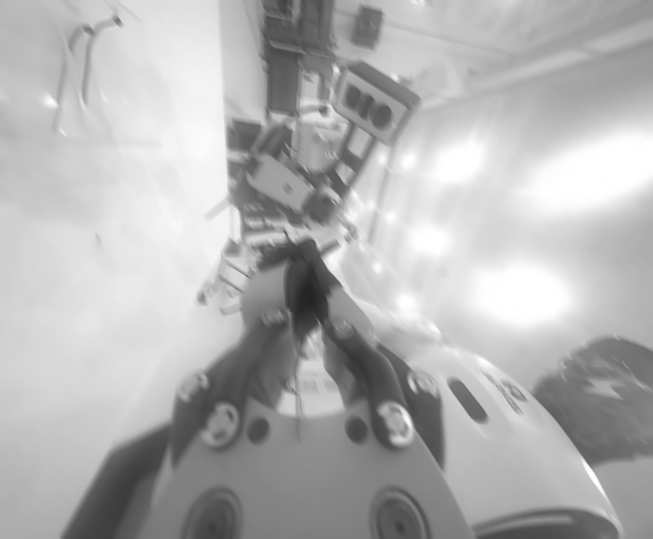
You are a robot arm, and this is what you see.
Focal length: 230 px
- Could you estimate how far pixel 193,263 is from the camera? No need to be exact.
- About 44 cm from the camera.
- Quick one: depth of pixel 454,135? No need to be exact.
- Pixel 454,135 sits about 452 cm away.
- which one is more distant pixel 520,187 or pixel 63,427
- Farther: pixel 520,187
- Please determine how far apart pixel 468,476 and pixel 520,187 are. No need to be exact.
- Somewhere around 460 cm.
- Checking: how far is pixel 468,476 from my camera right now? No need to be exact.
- Pixel 468,476 sits about 30 cm away.
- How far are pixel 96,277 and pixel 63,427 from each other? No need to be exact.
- Best guess: 12 cm.
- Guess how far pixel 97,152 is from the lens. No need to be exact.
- Around 21 cm.
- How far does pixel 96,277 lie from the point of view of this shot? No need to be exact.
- 21 cm from the camera.
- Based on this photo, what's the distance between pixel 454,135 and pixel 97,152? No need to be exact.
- Roughly 582 cm.
